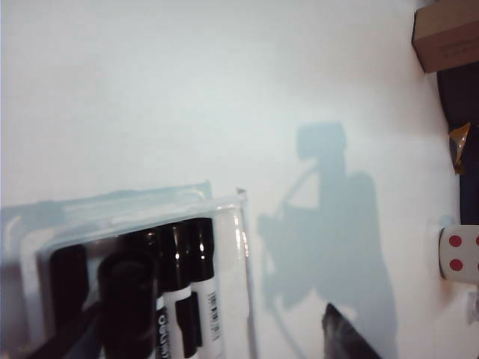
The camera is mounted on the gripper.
In its own camera frame, must the tool tip rise or drop to point straight at the marker at pixel (x=208, y=336)?
Down, toward the marker at pixel (x=208, y=336).
Which way is the marker at pixel (x=208, y=336) from the fingertips, left or right, and how far?
10 millimeters left, approximately.
What forward advance puts the fingertips level with the marker at pixel (x=208, y=336)?
It's 47 millimeters.
